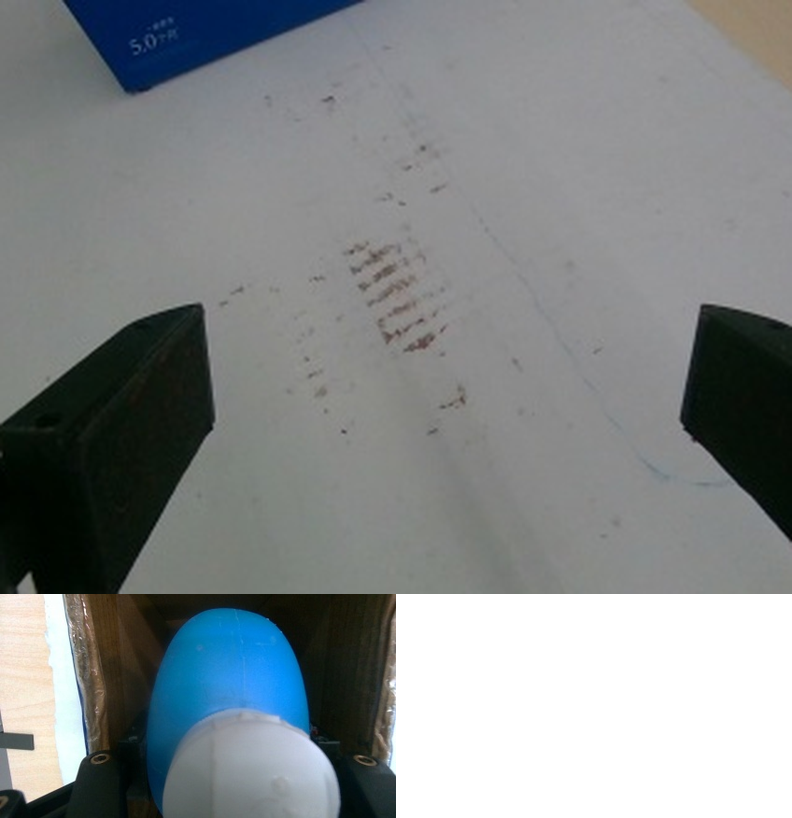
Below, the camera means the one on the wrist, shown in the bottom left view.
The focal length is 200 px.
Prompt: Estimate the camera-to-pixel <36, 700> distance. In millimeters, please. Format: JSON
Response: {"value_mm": 249}

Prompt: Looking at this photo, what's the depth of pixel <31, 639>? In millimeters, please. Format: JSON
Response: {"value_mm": 236}

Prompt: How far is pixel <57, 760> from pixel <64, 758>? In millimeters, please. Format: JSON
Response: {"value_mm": 27}

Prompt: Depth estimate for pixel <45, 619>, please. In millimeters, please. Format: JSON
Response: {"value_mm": 230}

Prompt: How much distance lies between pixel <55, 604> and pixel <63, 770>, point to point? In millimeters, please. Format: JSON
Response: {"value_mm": 194}

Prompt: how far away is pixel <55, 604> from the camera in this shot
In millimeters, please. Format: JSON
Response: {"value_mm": 217}

